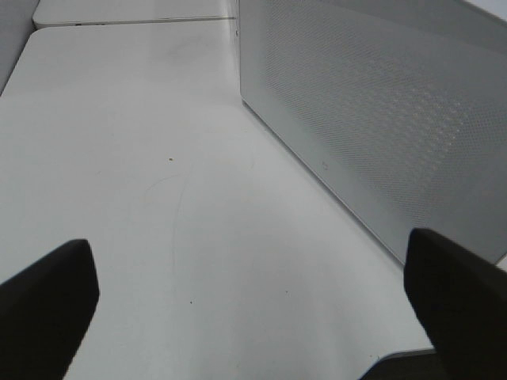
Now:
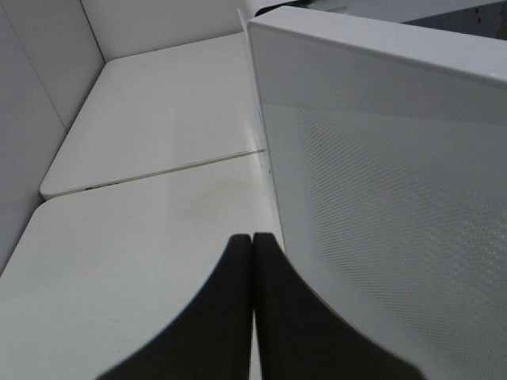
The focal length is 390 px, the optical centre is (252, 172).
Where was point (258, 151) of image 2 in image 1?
[229, 18]
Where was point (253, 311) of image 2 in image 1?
on the gripper
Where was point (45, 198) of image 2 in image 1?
[37, 26]
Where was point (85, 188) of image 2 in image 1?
[75, 24]
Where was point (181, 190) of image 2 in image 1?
[160, 38]
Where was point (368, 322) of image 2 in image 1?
[284, 130]
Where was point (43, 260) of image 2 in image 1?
[43, 73]
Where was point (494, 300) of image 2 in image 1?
[345, 91]
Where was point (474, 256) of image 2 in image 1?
[340, 64]
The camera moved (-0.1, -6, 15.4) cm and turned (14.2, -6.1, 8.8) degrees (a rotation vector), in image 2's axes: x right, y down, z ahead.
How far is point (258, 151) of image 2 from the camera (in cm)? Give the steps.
Match in image 1: (229, 18)
Lens distortion: small
With the camera's turn undone = (229, 18) rotated by (-14.2, 6.1, -8.8) degrees = (256, 124)
Parallax in y = 124 − 151 = -27 px
Pixels from centre = 124 − 172 = -48 px
Depth = (focal length × move down − pixels from centre × move ahead) ÷ parallax = (390 × (-6) − (-48) × 15.4) ÷ (-27) = (-2340 − (-739.2)) ÷ (-27) = -1600.8 ÷ (-27) = 59.3 cm
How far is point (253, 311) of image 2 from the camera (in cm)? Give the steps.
Match in image 1: it moves with the camera, so can't triangulate
Estimated depth ≈ 10.9 cm
